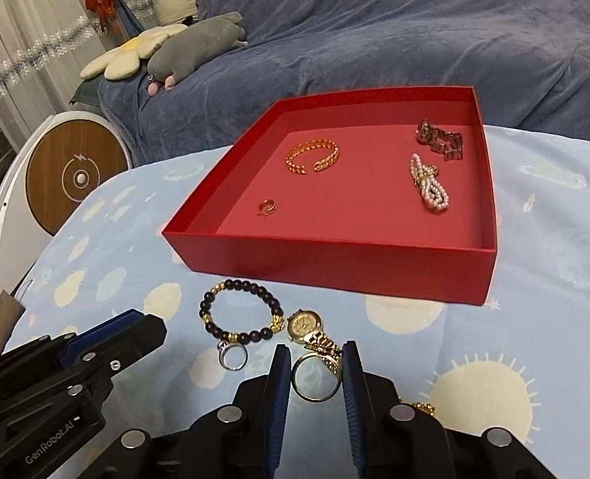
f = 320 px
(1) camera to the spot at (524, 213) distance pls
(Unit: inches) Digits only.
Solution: 8.0
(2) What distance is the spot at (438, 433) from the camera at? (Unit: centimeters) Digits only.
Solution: 6.0
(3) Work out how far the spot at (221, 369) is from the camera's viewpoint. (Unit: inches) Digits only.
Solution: 7.9
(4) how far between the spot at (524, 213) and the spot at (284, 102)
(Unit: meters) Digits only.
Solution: 0.305
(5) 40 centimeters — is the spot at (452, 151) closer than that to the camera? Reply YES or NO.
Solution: YES.
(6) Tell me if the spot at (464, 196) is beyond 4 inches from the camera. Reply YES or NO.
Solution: YES.
